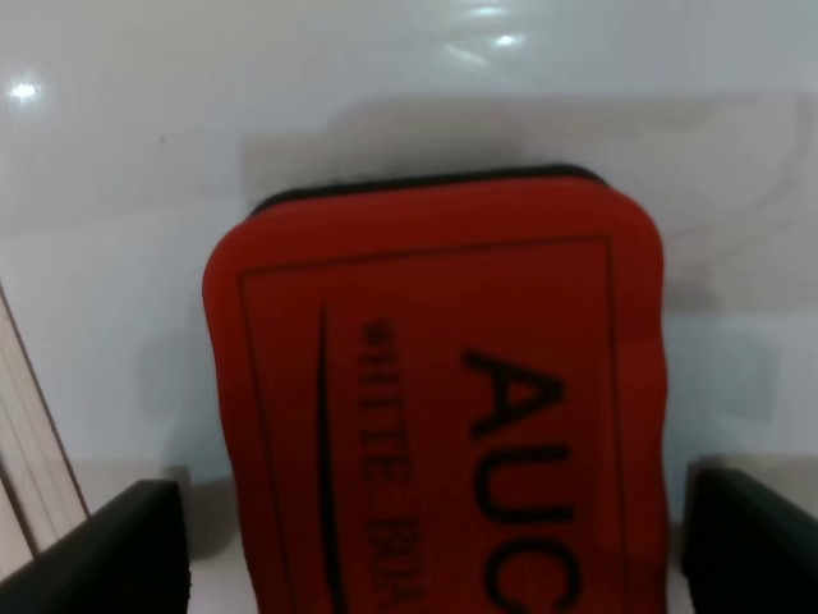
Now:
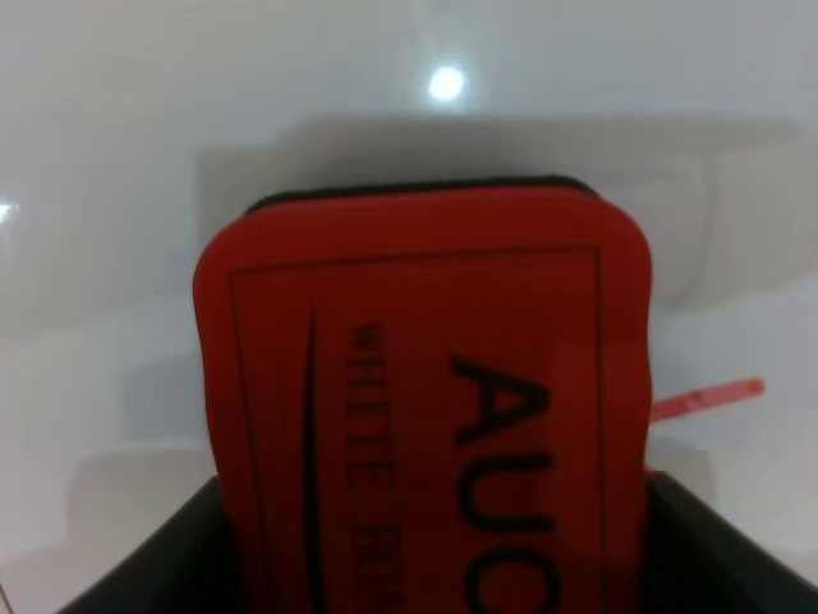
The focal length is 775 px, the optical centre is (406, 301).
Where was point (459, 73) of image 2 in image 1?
out of view
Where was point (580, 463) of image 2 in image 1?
moved
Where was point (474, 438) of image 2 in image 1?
moved
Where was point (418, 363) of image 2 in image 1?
moved
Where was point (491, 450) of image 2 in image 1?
moved
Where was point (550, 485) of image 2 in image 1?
moved
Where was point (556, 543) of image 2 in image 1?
moved
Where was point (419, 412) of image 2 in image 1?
moved
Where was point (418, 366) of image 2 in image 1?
moved
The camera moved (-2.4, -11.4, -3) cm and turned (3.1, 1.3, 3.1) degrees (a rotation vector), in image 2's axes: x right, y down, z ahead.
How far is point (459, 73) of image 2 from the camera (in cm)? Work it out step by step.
Match in image 1: out of view, so can't triangulate
Depth: about 11.1 cm
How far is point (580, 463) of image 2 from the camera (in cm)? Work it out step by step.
Match in image 1: it moved, so can't triangulate
Depth: about 8.7 cm
